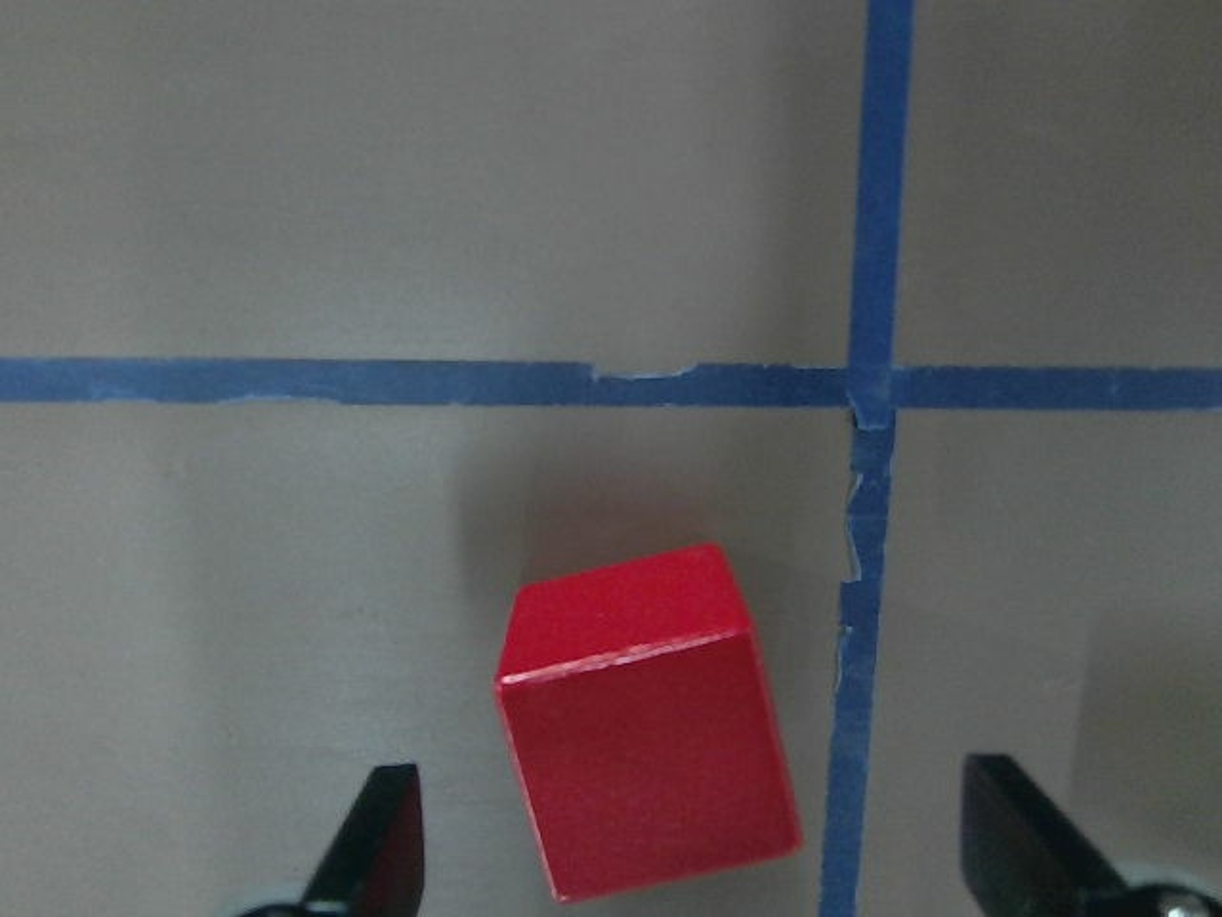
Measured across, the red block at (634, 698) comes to 5 cm.
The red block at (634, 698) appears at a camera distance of 16 cm.
